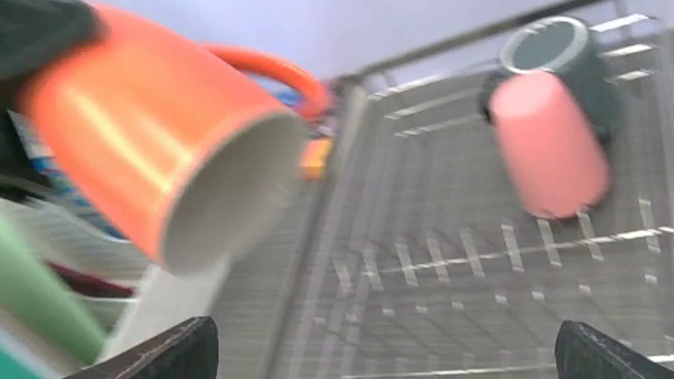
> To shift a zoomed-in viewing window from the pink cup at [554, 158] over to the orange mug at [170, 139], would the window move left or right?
left
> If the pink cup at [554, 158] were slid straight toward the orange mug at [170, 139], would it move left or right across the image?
left
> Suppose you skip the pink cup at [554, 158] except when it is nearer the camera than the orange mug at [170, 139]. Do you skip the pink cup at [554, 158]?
yes
